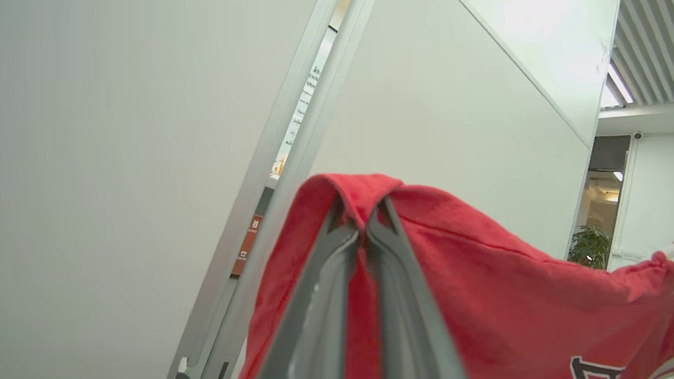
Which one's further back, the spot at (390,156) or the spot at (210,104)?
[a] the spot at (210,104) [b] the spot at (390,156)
b
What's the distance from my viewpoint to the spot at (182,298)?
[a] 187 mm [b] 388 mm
b
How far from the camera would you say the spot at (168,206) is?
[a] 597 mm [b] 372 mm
b
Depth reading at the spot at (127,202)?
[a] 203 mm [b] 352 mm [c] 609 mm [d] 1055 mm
b
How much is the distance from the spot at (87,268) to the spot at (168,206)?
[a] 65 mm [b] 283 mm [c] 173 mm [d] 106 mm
d
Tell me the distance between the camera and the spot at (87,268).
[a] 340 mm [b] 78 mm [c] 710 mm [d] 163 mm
a
